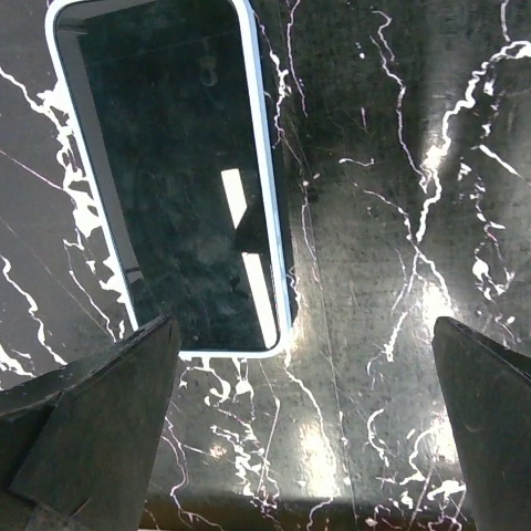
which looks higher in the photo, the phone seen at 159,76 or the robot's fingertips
The phone seen at 159,76.
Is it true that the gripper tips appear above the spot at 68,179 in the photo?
Nope.
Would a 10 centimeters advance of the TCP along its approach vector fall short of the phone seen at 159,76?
Nope.
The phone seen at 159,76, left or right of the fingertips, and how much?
52 millimeters to the left.
